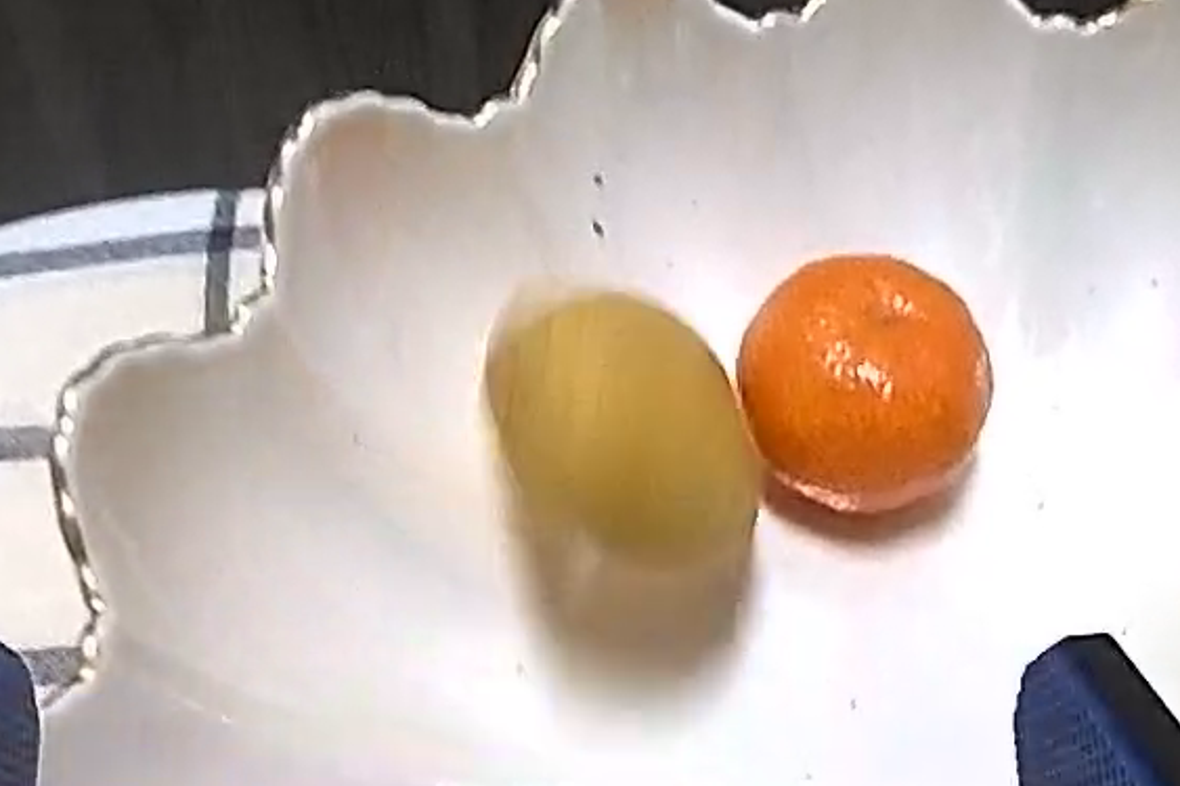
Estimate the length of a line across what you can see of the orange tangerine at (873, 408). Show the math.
Actual size ≈ 4.7 cm
Endpoints: (829, 255), (904, 513)
Size in pixels = sqrt((904 - 829)^2 + (513 - 255)^2) = 269 px
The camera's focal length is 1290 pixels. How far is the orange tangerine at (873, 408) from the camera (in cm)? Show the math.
Depth = focal length * actual size / size in pixels = 1290 * 4.7 / 269 = 22.5 cm
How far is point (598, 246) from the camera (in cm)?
24.6
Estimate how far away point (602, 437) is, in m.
0.179
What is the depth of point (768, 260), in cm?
25.3
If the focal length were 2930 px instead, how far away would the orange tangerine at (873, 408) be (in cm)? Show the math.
Depth = focal length * actual size / size in pixels = 2930 * 4.7 / 269 = 51.2 cm
